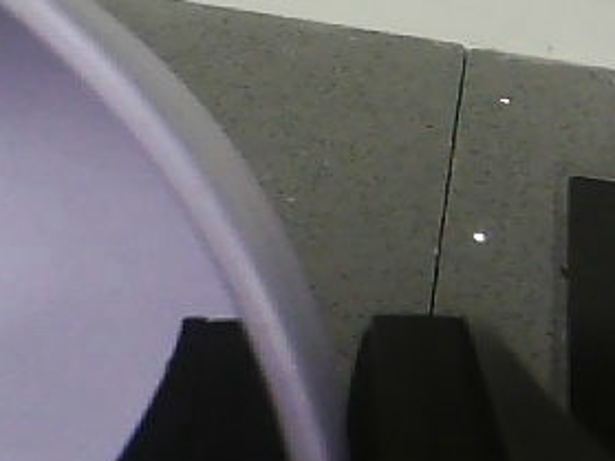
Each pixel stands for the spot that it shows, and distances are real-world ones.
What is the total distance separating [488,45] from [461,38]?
16mm

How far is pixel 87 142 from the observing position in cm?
14.6

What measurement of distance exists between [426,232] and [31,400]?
38.5 centimetres

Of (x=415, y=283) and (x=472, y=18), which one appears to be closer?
(x=415, y=283)

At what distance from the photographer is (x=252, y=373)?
103mm

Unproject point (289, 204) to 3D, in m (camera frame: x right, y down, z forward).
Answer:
(-0.009, -0.013, 0.545)

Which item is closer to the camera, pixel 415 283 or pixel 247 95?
pixel 415 283

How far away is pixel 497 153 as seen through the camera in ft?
1.905

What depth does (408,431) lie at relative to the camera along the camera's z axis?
9.6 cm

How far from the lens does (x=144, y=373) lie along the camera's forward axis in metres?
0.157

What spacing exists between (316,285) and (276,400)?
413mm

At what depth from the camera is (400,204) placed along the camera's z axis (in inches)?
21.60

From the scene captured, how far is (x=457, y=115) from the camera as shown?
602mm

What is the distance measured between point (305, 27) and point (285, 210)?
0.161 metres

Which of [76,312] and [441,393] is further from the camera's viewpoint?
[76,312]

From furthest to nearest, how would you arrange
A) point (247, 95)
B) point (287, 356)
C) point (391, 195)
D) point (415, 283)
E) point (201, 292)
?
1. point (247, 95)
2. point (391, 195)
3. point (415, 283)
4. point (201, 292)
5. point (287, 356)

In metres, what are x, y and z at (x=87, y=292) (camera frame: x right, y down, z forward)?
(-0.031, 0.009, 0.157)

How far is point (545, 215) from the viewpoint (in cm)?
54.9

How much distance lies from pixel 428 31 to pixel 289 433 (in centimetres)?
57.5

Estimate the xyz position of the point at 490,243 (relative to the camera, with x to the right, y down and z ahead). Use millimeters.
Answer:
(90, 6, 533)

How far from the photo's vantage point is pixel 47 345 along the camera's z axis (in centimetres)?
16.1

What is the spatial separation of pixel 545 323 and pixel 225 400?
16.44 inches

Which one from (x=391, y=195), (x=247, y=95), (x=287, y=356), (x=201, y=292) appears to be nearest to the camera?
(x=287, y=356)
